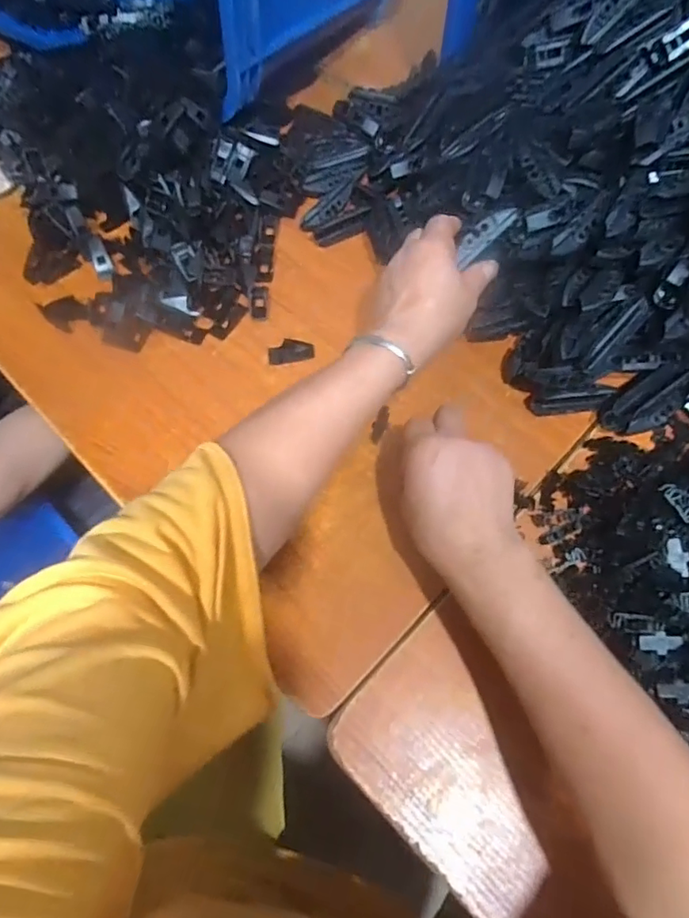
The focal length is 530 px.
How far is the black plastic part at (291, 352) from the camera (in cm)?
48.0
